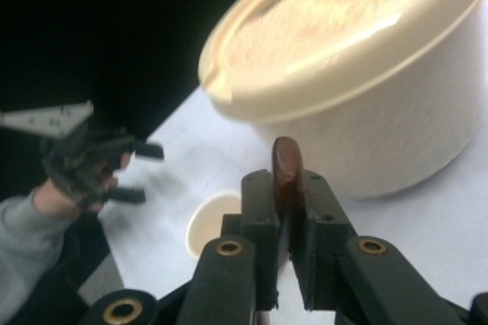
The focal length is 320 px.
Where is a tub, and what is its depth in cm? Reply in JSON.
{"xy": [368, 95], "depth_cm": 17.7}
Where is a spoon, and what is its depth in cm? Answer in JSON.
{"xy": [287, 163], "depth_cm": 9.0}
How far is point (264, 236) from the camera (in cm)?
7.9
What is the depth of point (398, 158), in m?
0.213
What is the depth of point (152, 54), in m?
1.151
